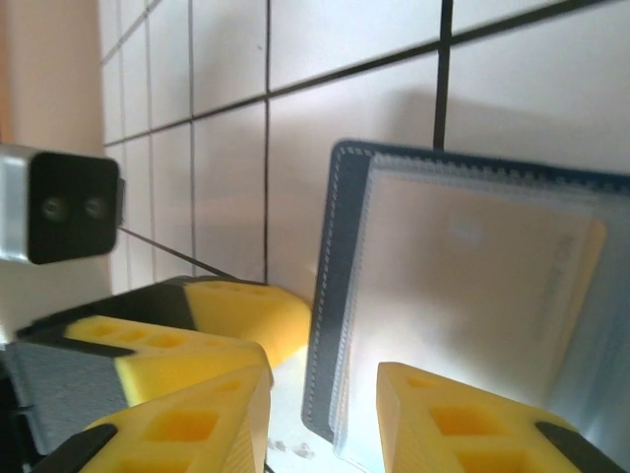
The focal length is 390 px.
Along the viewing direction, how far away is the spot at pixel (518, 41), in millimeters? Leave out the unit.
97

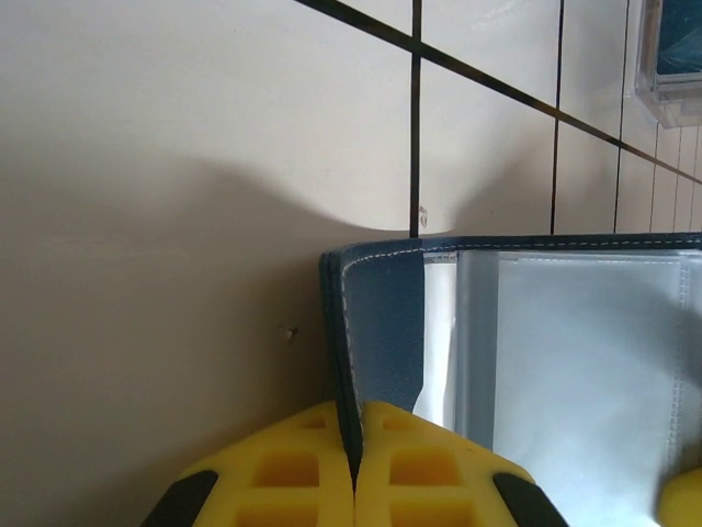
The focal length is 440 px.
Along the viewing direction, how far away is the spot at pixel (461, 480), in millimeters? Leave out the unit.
62

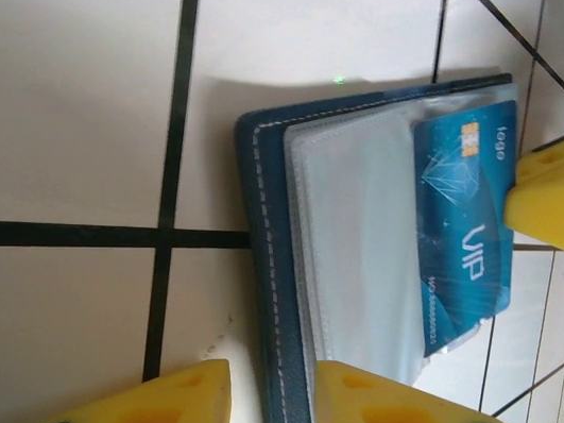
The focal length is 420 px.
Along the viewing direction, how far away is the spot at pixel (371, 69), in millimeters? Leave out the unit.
126

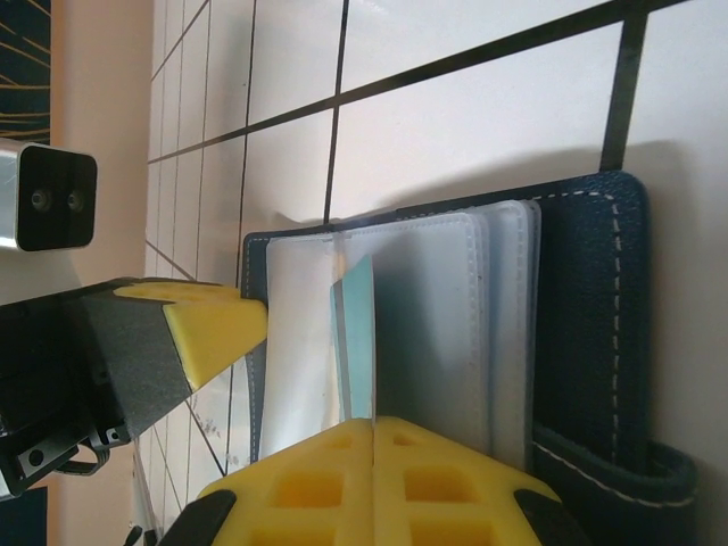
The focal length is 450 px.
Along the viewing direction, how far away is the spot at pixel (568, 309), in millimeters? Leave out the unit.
74

